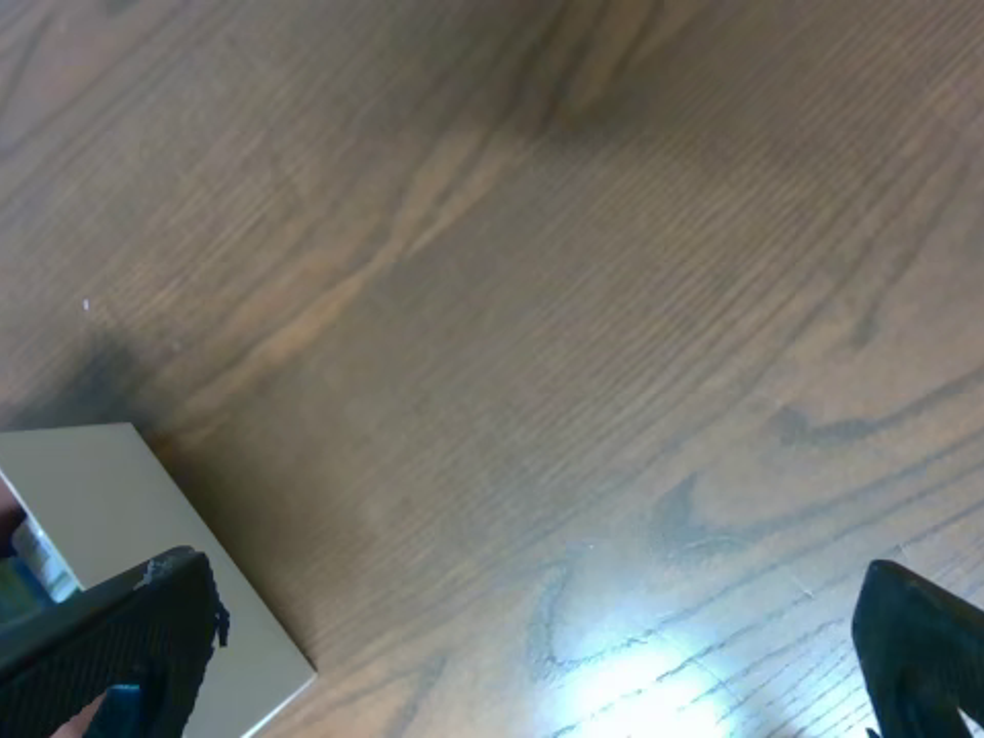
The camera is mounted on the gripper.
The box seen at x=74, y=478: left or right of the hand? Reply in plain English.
Going by the photo, left.
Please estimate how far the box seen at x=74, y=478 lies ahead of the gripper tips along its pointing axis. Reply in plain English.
Around 20.8 centimeters forward.
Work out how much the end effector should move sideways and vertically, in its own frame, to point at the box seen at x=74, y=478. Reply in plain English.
The gripper should go 23.1 centimeters left and 12.0 centimeters down.
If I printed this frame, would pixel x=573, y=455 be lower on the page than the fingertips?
No.
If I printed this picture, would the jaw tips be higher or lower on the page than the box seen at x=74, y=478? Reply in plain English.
The jaw tips are lower in the picture.
